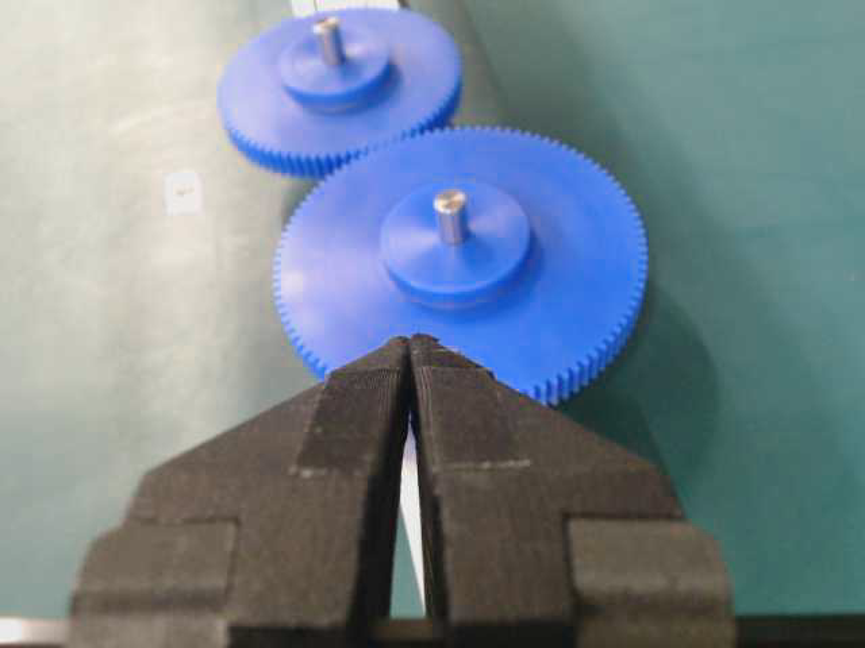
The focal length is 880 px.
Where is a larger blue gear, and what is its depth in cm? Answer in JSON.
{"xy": [538, 300], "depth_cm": 32.9}
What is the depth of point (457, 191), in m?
0.329
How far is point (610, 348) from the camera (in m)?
0.317
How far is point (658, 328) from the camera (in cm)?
37.7
